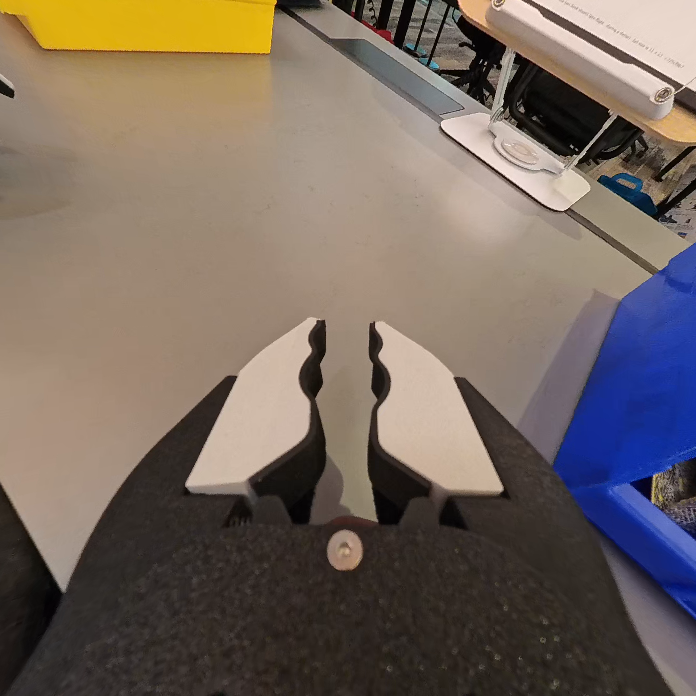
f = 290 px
range to point <424, 183>: 349 mm
range to point <353, 468>: 168 mm
range to point <235, 481>: 63 mm
range to point <13, 94>: 191 mm
range to point <609, 54>: 292 mm
range to point <144, 29>: 323 mm
